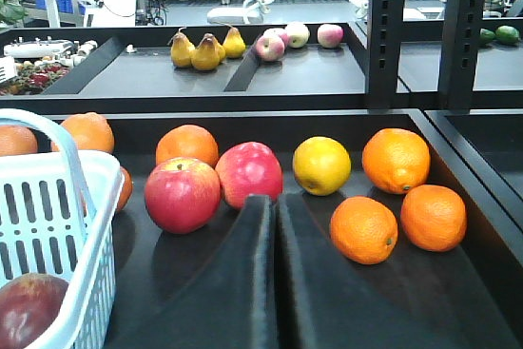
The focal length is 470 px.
The real-world width of the lemon @ x=321, y=160 is close to 8.1 cm.
The z-distance from the camera to the lemon @ x=321, y=160 is 65.4 cm.
